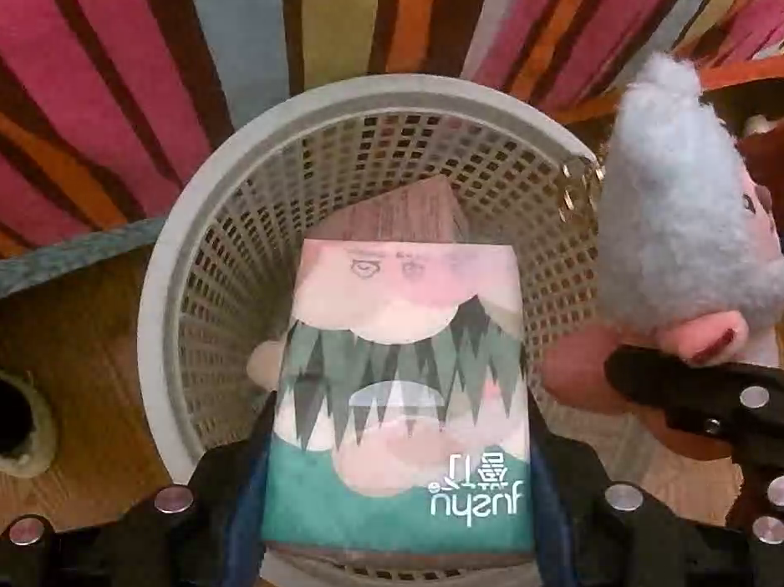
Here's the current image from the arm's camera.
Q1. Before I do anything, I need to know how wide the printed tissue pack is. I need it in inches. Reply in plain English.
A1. In reality, the printed tissue pack is 1.9 in wide.

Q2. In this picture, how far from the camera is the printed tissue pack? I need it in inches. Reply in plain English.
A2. Judging by eye, the printed tissue pack is 3.5 in from the camera.

